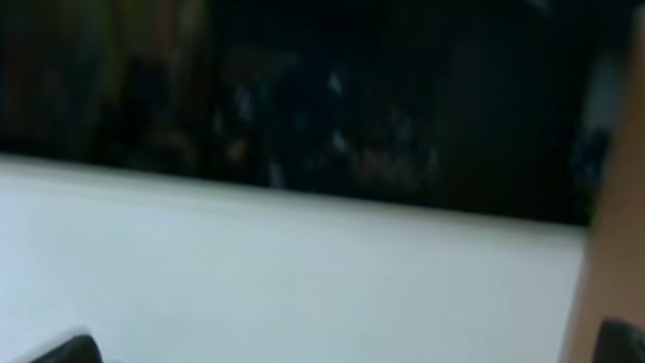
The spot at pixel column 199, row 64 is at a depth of 28.9 in.
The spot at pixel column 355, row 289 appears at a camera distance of 31.6 in.
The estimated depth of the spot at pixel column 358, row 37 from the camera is 29.0 in.
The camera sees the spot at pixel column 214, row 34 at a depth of 28.6 in.
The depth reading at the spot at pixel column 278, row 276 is 31.2 in.
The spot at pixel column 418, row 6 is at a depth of 28.7 in.
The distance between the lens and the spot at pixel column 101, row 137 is 29.5 in.
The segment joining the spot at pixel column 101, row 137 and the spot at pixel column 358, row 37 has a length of 16.6 in.
